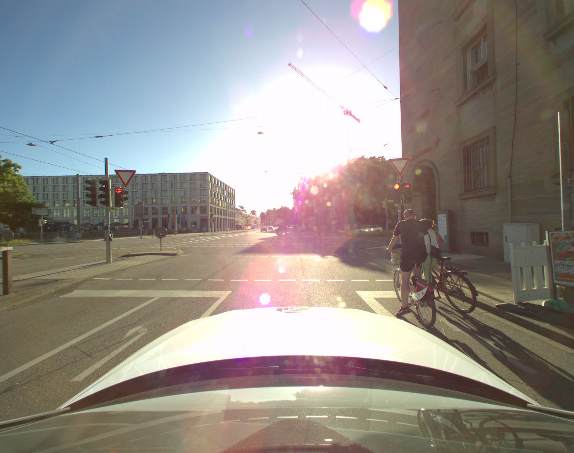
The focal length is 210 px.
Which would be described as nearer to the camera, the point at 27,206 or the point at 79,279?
the point at 79,279

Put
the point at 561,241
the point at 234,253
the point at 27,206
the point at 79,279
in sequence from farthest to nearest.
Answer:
the point at 27,206
the point at 234,253
the point at 79,279
the point at 561,241

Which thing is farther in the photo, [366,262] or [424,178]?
[424,178]

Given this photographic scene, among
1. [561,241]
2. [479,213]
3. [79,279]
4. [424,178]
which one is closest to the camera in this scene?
[561,241]

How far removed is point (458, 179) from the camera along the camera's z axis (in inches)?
380

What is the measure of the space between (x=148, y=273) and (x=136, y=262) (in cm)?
285

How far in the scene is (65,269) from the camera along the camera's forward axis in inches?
313

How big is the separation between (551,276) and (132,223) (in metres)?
98.4

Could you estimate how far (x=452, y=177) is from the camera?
32.7ft

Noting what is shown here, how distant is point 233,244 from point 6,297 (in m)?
13.6

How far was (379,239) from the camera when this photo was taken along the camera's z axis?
67.7ft

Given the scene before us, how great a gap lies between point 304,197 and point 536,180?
43.4m

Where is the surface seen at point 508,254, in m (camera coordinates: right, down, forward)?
(3.65, 0.49, 3.61)

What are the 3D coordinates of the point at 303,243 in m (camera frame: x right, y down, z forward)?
(1.10, 1.60, 19.25)

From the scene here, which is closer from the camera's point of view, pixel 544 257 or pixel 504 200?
pixel 544 257

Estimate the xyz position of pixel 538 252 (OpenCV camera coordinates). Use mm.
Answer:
(4261, 465, 3702)

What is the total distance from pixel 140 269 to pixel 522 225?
1303 cm

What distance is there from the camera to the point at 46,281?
19.9ft

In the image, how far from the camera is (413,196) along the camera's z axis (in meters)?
13.5

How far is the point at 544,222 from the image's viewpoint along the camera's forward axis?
6.34 m

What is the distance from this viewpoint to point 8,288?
4.89 m

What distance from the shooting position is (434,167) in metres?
11.2

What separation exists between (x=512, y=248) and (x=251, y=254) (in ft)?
34.8
